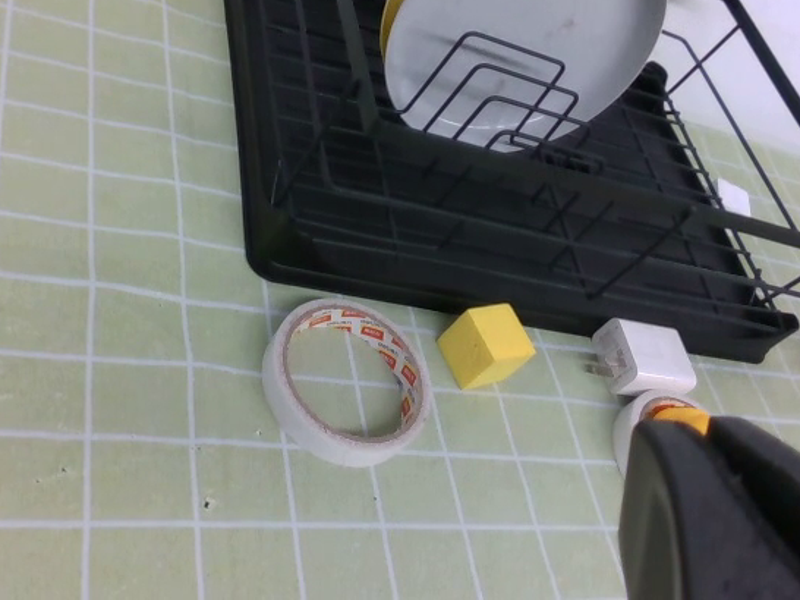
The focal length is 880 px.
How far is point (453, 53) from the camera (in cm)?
61.4
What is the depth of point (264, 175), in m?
0.54
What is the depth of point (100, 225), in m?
0.49
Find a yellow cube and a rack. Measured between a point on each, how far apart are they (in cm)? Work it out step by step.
Yellow cube: pixel (487, 344), depth ≈ 51.2 cm
Rack: pixel (598, 225), depth ≈ 67.6 cm
Difference in the image plane ≈ 13.3 cm
Depth difference = 67.6 - 51.2 = 16.4 cm
Straight-line distance = √(difference in the image plane² + depth difference²) = √(13.3² + 16.4²) = 21.1 cm
